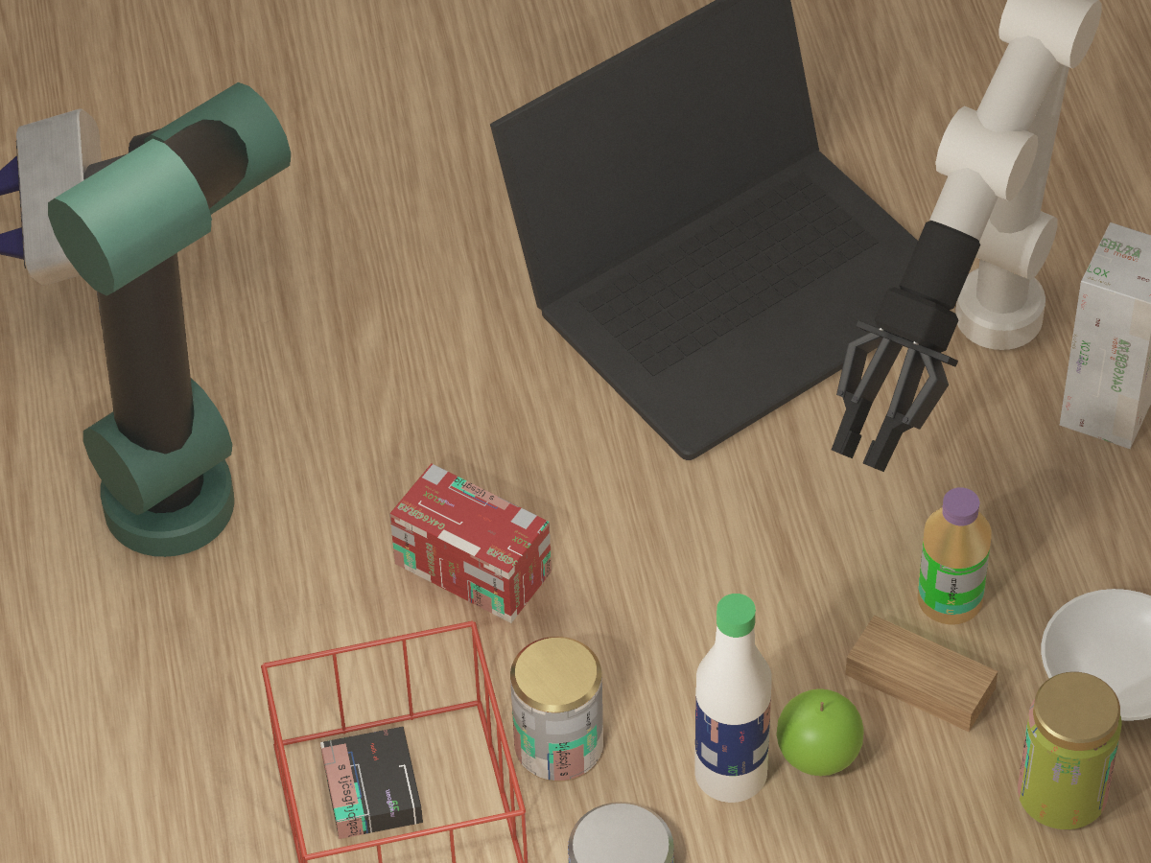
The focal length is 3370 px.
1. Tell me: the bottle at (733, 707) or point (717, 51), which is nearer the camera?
bottle at (733, 707)
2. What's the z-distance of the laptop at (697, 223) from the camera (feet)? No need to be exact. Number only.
10
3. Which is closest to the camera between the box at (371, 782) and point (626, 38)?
box at (371, 782)
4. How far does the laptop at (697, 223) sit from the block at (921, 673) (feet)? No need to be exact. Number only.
2
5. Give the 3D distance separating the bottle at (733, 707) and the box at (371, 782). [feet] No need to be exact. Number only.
1
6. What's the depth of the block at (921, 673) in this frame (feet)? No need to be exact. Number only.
9
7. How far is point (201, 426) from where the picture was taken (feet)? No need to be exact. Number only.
9
